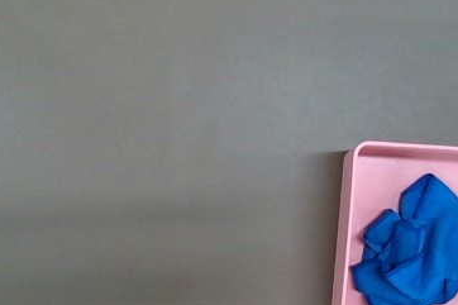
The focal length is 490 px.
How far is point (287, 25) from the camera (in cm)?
56.6
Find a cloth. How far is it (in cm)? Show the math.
Location: (418, 262)
Edges: (379, 218), (455, 294)
Apparent span = √((455 - 379)² + (294 - 218)²) = 107 px
True span ≈ 12.6 cm
Distance from the camera = focal length · true span / apparent span = 490 · 12.6 / 107 = 57.7 cm
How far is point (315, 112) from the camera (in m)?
0.58
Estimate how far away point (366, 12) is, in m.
0.56
